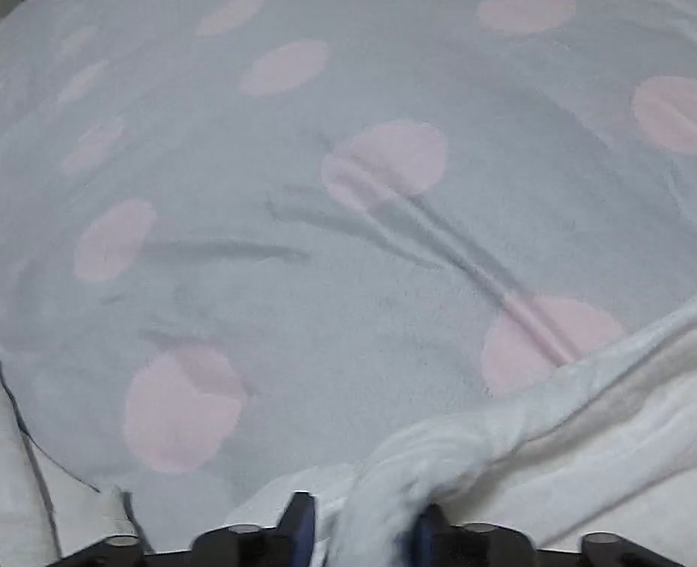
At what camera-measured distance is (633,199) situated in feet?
0.768

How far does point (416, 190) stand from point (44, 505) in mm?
244

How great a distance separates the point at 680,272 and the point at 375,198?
15.1 centimetres

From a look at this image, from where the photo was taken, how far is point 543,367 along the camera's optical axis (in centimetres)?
20.6

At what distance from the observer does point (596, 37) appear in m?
0.305

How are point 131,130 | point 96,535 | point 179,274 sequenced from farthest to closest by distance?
1. point 131,130
2. point 179,274
3. point 96,535

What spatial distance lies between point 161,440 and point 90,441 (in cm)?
4.9

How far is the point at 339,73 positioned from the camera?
1.158 ft

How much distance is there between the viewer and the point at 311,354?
0.244 meters

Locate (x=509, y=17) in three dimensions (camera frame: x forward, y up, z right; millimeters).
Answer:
(337, 185, 106)

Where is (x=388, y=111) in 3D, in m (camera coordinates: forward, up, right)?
(0.315, 0.102, 0.023)

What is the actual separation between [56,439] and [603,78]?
0.370m

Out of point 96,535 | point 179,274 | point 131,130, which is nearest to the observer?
point 96,535

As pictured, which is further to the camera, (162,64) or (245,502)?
(162,64)

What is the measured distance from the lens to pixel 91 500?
22.6 cm

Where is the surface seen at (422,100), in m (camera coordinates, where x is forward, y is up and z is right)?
(0.312, 0.108, 0.042)

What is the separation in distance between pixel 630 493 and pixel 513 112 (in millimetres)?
208

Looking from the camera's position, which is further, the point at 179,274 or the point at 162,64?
the point at 162,64

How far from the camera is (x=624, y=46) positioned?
0.964 ft

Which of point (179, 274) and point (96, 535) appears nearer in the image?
point (96, 535)

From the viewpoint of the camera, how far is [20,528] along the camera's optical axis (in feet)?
0.684

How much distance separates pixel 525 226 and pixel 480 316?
0.051m

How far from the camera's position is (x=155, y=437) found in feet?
0.813
